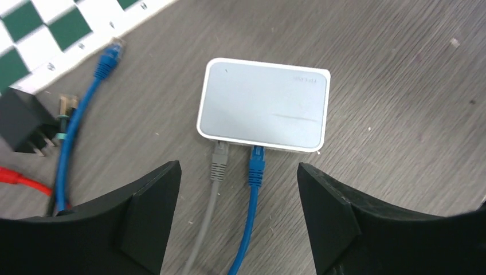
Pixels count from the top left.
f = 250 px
**Suppose the white switch near (264, 105) is moved to where the black adapter near (23, 122) now sits. Which way does it go in the image, left or right?**
left

**Rotate the picture 90 degrees clockwise. Does the black adapter near (23, 122) end up below or above the grey plug near (219, 163)?**
above

**A hand sweeping in sideways from the left side of the frame would come level with which one first, the loose blue plug near (109, 57) or the white switch near (264, 105)?**
the loose blue plug

**If you numbered the loose blue plug near (109, 57) and the grey plug near (219, 163) from left to right, which would get number 1: the grey plug near (219, 163) or the loose blue plug near (109, 57)?**
the loose blue plug

